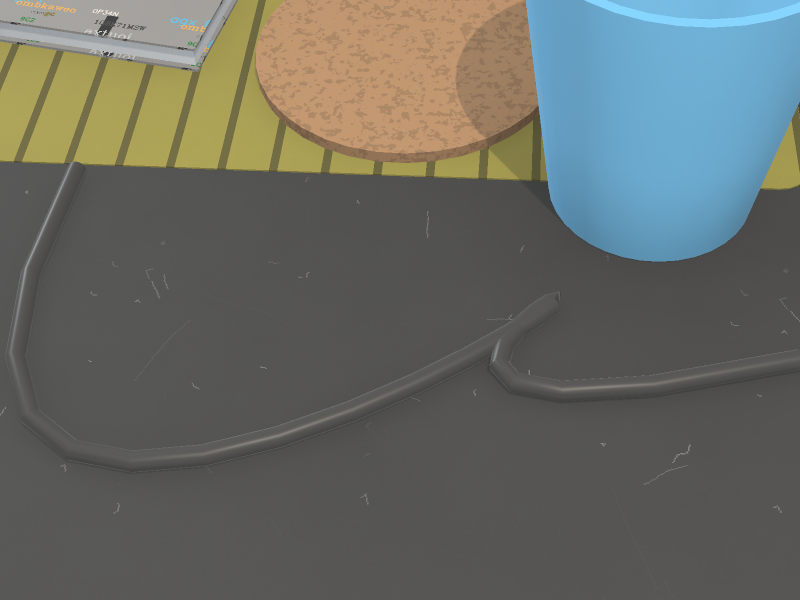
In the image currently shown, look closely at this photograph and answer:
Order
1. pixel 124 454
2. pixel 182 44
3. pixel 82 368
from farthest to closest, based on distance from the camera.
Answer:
pixel 182 44, pixel 82 368, pixel 124 454

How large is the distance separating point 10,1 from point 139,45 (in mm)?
50

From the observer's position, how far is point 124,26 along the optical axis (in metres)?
0.448

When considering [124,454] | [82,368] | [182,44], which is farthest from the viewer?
[182,44]

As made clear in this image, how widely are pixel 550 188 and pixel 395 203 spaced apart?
0.046m

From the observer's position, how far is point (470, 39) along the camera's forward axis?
44.7 centimetres

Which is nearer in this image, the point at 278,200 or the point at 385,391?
the point at 385,391

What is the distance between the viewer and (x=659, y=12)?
396 mm

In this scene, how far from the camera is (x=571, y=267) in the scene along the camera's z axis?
0.386 metres

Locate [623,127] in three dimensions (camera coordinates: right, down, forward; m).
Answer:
(0.056, -0.044, 0.342)

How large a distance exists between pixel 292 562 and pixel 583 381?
3.49 inches

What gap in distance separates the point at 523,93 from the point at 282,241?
0.094m

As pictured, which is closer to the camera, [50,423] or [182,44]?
[50,423]

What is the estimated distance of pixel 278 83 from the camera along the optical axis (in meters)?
0.435

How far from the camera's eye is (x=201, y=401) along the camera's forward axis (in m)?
0.359

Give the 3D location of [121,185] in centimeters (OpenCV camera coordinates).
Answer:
(-8.5, -3.5, 41.3)

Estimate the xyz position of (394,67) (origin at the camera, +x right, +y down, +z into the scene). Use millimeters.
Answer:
(-2, -75, 439)

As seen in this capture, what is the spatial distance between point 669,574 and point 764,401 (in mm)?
59

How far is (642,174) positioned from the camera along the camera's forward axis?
35.4 centimetres

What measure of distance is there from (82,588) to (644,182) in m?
0.175

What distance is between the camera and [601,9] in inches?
12.34

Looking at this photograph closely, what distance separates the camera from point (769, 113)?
34.1 cm
